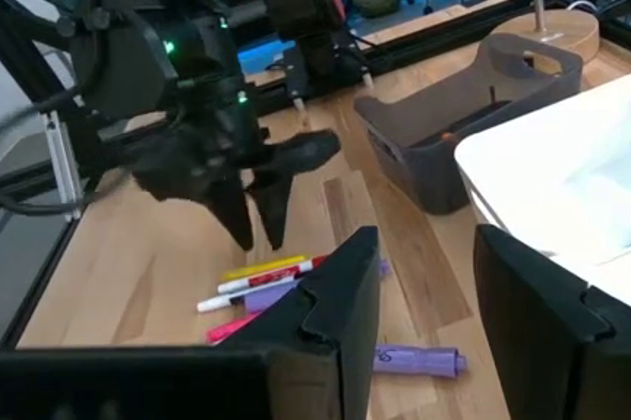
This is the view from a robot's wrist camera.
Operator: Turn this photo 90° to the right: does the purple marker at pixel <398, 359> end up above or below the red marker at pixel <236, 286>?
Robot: below
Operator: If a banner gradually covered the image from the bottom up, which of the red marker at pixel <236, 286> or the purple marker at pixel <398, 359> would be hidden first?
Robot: the purple marker
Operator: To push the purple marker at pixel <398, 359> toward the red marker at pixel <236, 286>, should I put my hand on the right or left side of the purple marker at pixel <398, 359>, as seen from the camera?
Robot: right
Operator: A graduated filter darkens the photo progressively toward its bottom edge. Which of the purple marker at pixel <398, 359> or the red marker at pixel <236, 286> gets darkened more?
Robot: the purple marker
